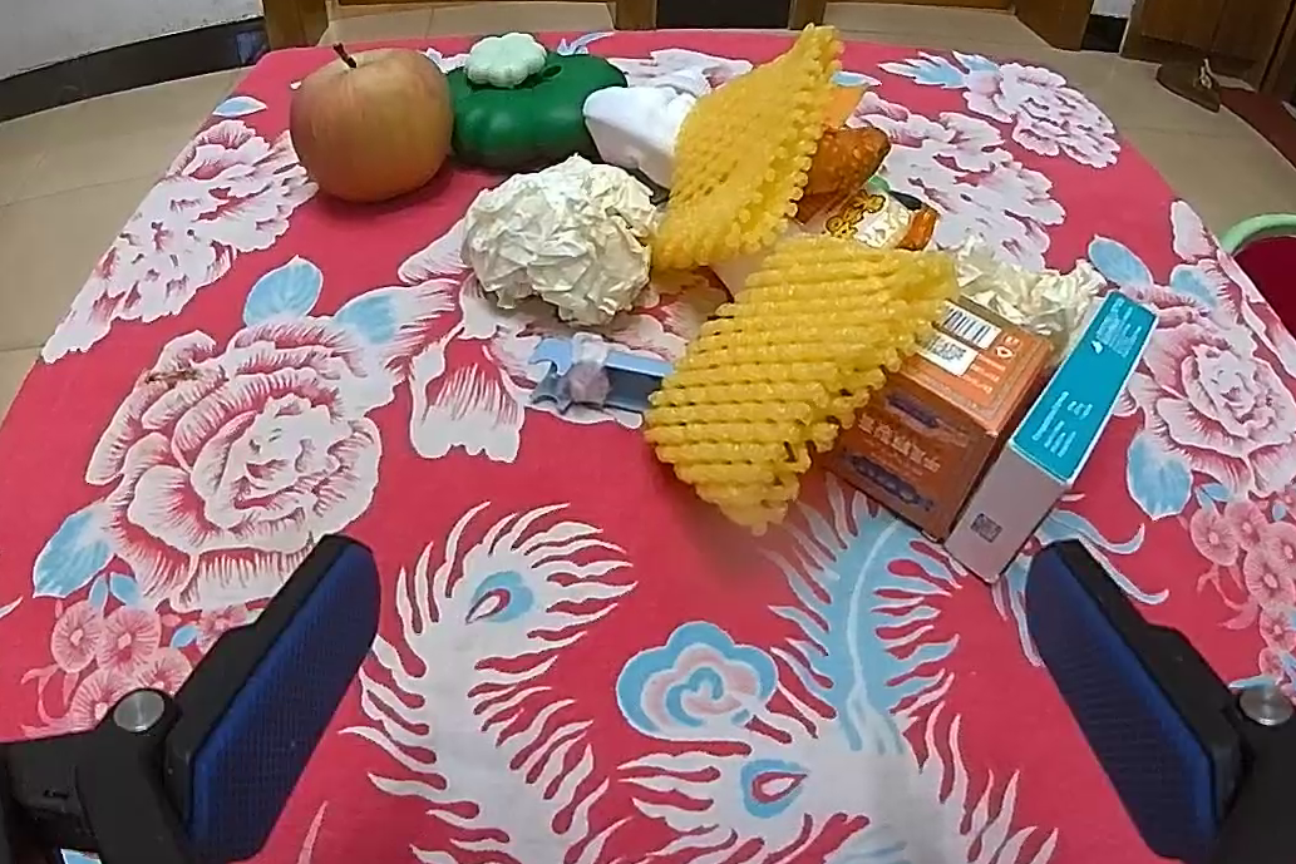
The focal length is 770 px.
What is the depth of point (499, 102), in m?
0.32
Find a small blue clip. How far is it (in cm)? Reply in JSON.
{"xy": [581, 374], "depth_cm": 22.7}
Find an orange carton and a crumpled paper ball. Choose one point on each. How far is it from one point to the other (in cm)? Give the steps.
Orange carton: at (951, 421), depth ≈ 18.4 cm
Crumpled paper ball: at (562, 255), depth ≈ 23.8 cm
Difference across the image ≈ 11.5 cm
Depth difference = 23.8 - 18.4 = 5.4 cm
Total distance = sqrt(difference across the image^2 + depth difference^2) = sqrt(11.5^2 + 5.4^2) = 12.7 cm
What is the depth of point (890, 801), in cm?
15.3
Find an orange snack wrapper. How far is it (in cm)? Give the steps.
Position in the image: (851, 164)
Edges: (819, 217), (865, 124)
Span in pixels = sqrt((865 - 819)^2 + (217 - 124)^2) = 104 px
True span ≈ 3.9 cm
Distance = focal length * true span / span in pixels = 770 * 3.9 / 104 = 28.9 cm
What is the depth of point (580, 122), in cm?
33.1
